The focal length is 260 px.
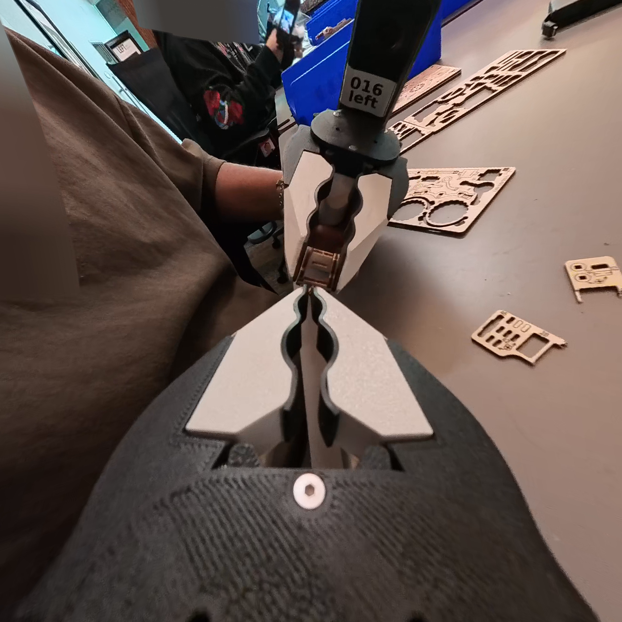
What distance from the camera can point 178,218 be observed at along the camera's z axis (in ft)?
0.839

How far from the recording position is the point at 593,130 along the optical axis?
8.96 inches

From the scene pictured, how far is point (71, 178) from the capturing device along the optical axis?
0.178 m

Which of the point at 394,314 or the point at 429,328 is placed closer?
the point at 429,328

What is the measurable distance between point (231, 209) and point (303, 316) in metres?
0.303

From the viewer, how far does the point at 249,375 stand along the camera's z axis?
0.080 meters

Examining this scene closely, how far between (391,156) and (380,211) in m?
0.056

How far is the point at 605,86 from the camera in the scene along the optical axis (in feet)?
0.824

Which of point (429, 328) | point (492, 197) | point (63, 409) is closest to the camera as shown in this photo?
point (63, 409)

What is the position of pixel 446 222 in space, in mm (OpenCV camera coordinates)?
(127, -83, 245)

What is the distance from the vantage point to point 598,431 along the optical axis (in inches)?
4.87

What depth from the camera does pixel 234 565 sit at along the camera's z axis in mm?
41

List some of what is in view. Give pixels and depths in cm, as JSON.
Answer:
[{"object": "long fret sheet", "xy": [481, 84], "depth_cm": 35.9}, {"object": "blue bin", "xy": [319, 77], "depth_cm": 46.6}, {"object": "small slotted wooden panel", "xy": [518, 336], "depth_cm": 16.1}]

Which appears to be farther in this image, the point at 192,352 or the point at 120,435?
the point at 192,352

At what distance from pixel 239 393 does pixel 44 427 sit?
4.53 inches

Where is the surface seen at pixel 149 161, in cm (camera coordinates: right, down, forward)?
(-15.6, -14.4, 25.2)

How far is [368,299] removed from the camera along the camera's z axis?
0.236 metres

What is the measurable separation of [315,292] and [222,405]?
2.68 inches
